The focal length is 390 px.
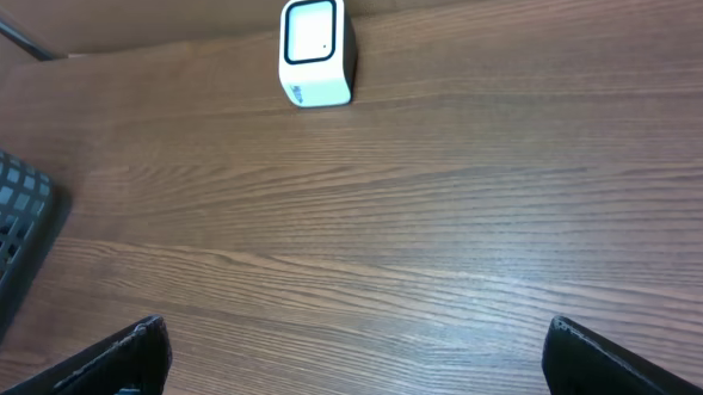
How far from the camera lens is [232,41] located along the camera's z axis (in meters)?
0.660

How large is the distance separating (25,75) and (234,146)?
0.641 m

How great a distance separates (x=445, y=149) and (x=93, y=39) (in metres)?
0.751

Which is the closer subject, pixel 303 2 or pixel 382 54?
pixel 303 2

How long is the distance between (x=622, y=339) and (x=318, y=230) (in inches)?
12.46

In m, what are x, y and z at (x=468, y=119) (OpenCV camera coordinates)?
(0.139, -0.092, 0.460)

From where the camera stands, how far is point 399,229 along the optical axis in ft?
1.422

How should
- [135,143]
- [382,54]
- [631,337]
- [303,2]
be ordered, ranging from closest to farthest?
[631,337] → [303,2] → [382,54] → [135,143]

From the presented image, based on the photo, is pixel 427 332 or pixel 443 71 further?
pixel 443 71

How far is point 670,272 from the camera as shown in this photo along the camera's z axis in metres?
0.338

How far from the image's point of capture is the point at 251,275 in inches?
18.50

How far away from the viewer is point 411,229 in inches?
16.90

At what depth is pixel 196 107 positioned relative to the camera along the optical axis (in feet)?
2.040

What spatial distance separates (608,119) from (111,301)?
648mm

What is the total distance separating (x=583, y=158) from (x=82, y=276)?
666 mm

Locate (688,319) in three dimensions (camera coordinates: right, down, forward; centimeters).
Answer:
(28.3, 10.3, 32.1)

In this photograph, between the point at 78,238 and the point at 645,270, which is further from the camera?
the point at 78,238

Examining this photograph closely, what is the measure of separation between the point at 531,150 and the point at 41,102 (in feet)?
2.985

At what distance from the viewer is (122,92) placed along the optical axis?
2.304 ft

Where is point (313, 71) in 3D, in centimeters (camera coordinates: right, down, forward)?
(-4.8, -15.9, 48.7)

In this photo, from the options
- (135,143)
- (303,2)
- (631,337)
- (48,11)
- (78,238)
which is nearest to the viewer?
(631,337)

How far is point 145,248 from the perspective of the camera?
53.9 cm

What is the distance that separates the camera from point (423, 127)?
0.476m
